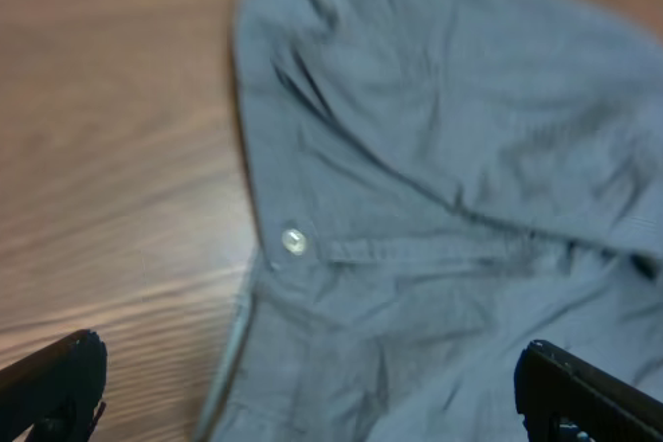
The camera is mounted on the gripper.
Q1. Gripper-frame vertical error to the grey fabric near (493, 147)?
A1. Move 1.9 in down.

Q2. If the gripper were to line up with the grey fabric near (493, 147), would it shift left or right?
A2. Looks like right.

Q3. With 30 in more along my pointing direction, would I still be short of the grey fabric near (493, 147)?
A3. Nope.

